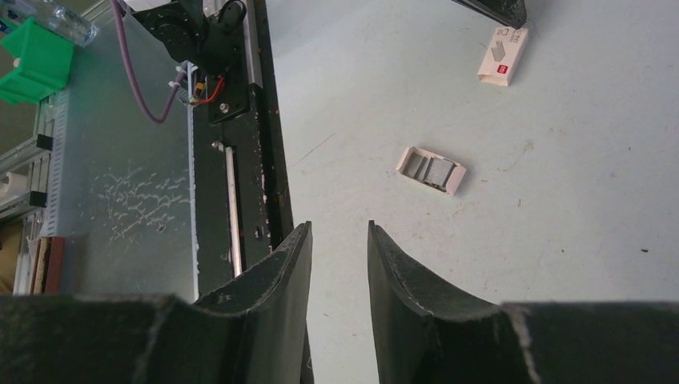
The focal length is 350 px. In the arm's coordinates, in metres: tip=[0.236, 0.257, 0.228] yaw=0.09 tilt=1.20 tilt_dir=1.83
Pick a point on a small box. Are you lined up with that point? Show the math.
Small box: at (503, 54)
Spot straight below the gripper: (430, 262)
Offset right in the image ≈ 0.089 m
Offset up in the image ≈ 0.197 m
Image right, in the arm's axes = (cos(yaw), sin(yaw)) = (cos(0.09), sin(0.09)) = (0.996, 0.090)
Image up, in the arm's axes = (-sin(yaw), cos(yaw)) = (-0.090, 0.996)
Move = offset right × image right + offset up × image up = 0.089 × (0.996, 0.090) + 0.197 × (-0.090, 0.996) = (0.071, 0.204) m
Target = tip + move = (0.236, 0.257) + (0.071, 0.204) = (0.307, 0.461) m
Length of the move = √(0.071² + 0.204²) = 0.216 m
Lined up (within 0.02 m)? 0.216 ≥ 0.02, so no
